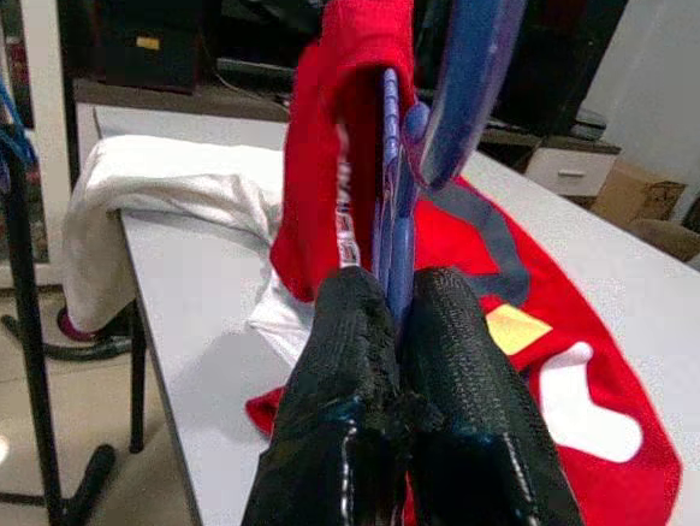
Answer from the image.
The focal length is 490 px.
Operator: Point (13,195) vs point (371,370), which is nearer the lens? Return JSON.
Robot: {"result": "point (371,370)"}
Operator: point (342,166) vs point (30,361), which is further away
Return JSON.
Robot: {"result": "point (30,361)"}
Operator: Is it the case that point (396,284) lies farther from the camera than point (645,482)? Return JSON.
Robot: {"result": false}
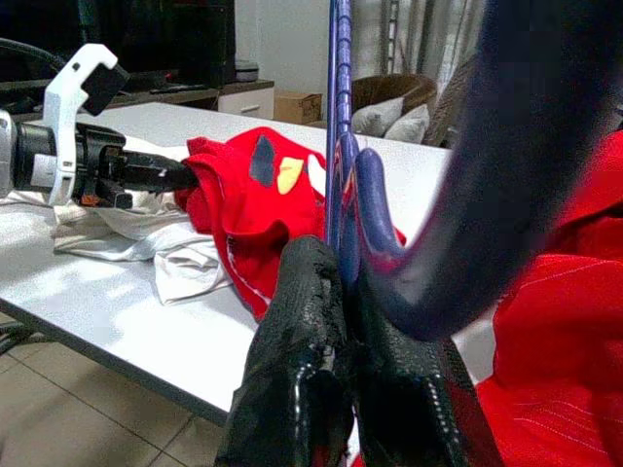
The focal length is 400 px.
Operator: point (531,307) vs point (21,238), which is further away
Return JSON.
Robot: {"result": "point (21,238)"}
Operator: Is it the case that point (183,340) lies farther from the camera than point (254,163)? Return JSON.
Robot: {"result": false}
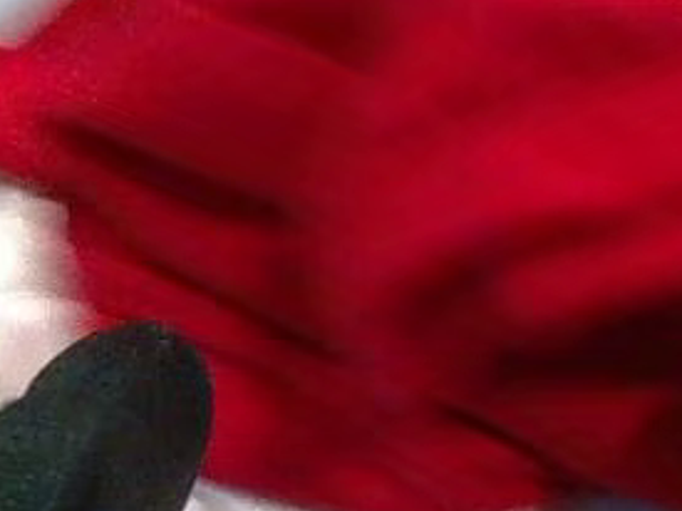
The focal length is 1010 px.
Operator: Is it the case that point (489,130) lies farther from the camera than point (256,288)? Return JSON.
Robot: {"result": false}
